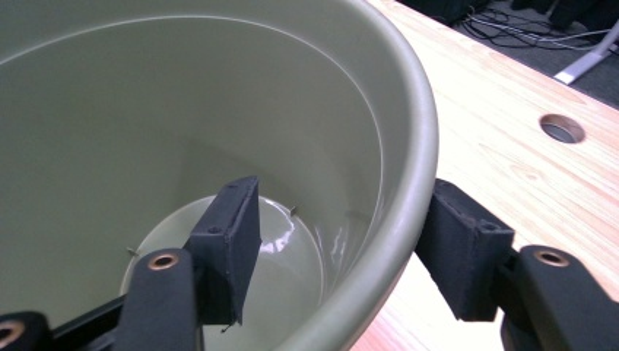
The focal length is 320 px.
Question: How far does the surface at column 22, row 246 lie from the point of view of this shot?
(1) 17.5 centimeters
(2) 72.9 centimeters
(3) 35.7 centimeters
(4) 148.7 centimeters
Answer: (1)

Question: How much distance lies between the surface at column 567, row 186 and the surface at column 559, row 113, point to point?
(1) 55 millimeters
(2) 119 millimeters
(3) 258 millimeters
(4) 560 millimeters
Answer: (2)

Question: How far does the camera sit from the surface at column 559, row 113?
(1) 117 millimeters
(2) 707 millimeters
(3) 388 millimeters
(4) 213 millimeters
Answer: (3)

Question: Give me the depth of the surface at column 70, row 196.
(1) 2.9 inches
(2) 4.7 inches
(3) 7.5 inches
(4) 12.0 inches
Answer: (3)

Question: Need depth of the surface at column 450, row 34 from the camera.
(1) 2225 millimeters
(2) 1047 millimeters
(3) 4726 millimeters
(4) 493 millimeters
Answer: (4)

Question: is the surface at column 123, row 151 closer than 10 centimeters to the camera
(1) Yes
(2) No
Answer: (2)

